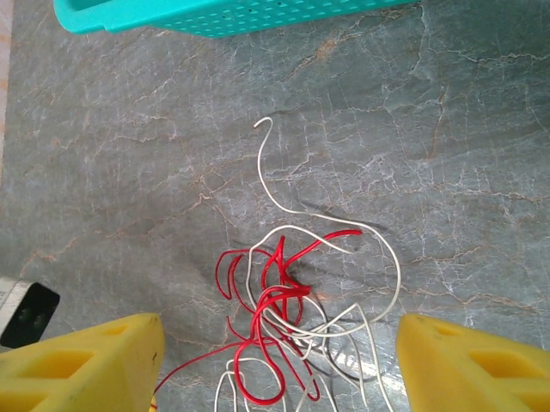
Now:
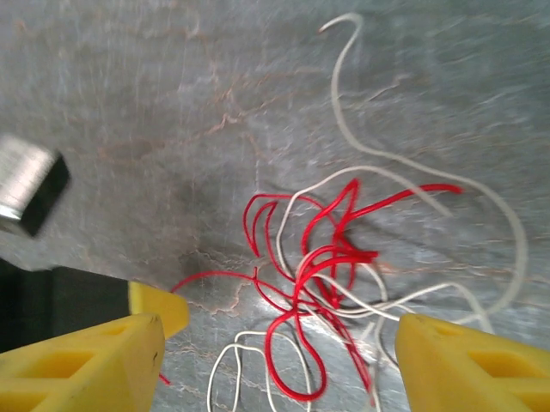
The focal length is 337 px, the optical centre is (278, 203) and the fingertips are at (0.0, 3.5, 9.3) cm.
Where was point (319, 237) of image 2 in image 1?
[274, 279]
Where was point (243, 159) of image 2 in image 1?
[217, 225]
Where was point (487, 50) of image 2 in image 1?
[360, 130]
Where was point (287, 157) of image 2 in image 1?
[245, 221]
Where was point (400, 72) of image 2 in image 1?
[308, 151]
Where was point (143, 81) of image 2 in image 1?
[143, 174]
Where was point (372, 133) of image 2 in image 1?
[297, 197]
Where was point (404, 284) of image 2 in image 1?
[336, 307]
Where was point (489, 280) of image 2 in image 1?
[390, 296]
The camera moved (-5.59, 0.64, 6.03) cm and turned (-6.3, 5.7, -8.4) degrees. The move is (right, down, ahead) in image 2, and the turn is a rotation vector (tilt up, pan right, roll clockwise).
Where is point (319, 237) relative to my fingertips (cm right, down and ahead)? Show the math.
Same point in image 1: (274, 279)
Lens distortion: small
With the camera's turn undone = (274, 279) rotated by (6.3, -5.7, 8.4) degrees = (232, 238)
Disparity in x = 232 - 319 = -87 px
Pixels from centre = 232 - 278 = -46 px
Depth = (focal length * move right - pixels from centre * move ahead) / disparity = (337 * (-5.59) - (-46) * 6.03) / (-87) = (-1883.83 - (-277.38)) / (-87) = -1606.45 / (-87) = 18.5 cm
Right of the camera = (x - centre x) * depth / focal length = (319 - 278) * 18.5 / 337 = 2.3 cm
Down from the camera = (y - centre y) * depth / focal length = (237 - 203) * 18.5 / 337 = 1.9 cm
From the fingertips = (right, down, depth) - fingertips = (2.3, 1.9, 18.5) - (0.0, 3.5, 9.3) = (2.3, -1.6, 9.2) cm
Between the fingers? no
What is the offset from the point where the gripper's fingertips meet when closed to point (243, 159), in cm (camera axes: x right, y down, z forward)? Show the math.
Same point in image 1: (217, 225)
Lens distortion: small
With the camera's turn undone = (217, 225) rotated by (6.3, -5.7, 8.4) degrees = (182, 176)
Disparity in x = 182 - 243 = -61 px
Pixels from centre = 182 - 278 = -96 px
Depth = (focal length * move right - pixels from centre * move ahead) / disparity = (337 * (-5.59) - (-96) * 6.03) / (-61) = (-1883.83 - (-578.88)) / (-61) = -1304.95 / (-61) = 21.4 cm
Right of the camera = (x - centre x) * depth / focal length = (243 - 278) * 21.4 / 337 = -2.2 cm
Down from the camera = (y - centre y) * depth / focal length = (159 - 203) * 21.4 / 337 = -2.8 cm
From the fingertips = (right, down, depth) - fingertips = (-2.2, -2.8, 21.4) - (0.0, 3.5, 9.3) = (-2.2, -6.3, 12.1) cm
Between the fingers? no
